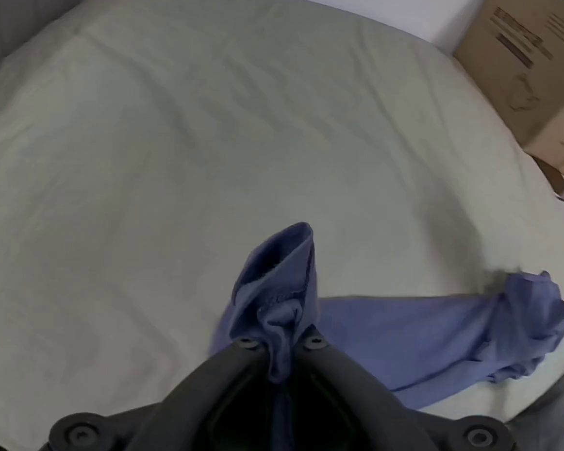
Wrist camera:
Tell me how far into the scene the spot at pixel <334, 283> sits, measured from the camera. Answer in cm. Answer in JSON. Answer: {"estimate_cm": 28.3}
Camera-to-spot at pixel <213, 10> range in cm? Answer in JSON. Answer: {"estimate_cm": 55.2}
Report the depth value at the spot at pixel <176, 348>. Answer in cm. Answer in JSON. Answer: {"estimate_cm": 21.9}
